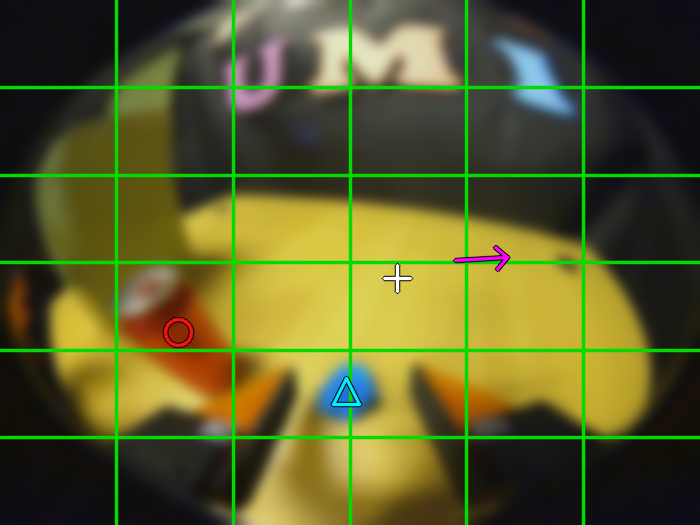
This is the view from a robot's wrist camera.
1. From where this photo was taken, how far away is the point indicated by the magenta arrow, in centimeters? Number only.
33.9
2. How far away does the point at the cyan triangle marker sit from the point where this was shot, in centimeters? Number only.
14.0
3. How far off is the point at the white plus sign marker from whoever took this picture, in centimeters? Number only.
29.6
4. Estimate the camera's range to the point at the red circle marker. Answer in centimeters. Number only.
10.4
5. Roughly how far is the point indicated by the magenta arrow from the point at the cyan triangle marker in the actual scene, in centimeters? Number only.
36.1
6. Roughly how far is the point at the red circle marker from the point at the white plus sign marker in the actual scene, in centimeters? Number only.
25.4
